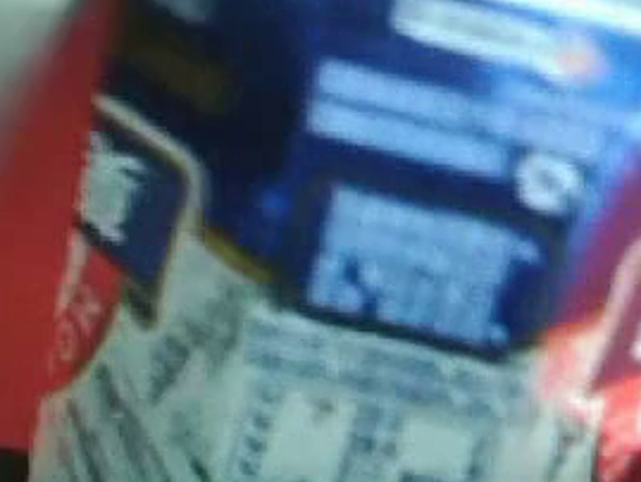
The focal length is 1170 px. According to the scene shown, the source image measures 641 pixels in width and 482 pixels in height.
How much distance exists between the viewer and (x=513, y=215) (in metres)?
0.080

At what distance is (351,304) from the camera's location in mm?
83

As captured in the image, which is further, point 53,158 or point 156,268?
point 53,158

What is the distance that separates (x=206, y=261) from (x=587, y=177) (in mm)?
28

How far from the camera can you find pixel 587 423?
0.091 m

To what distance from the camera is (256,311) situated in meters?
0.085

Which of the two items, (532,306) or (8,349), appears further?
(8,349)

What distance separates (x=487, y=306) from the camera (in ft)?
0.272

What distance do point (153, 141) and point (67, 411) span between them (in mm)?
25

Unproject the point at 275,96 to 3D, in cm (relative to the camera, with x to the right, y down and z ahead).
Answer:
(-0.3, -1.0, 8.1)

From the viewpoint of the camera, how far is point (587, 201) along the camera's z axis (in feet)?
0.264

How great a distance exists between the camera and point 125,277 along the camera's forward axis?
9.1 centimetres

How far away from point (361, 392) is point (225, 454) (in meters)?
0.011

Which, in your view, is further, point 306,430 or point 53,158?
point 53,158

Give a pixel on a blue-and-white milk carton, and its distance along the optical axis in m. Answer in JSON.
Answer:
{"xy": [470, 151], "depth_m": 0.079}

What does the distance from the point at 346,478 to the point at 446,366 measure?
1.1 cm

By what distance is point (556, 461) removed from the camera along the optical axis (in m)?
0.091

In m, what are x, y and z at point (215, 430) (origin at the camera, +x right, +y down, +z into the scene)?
(-0.008, 0.014, 0.087)
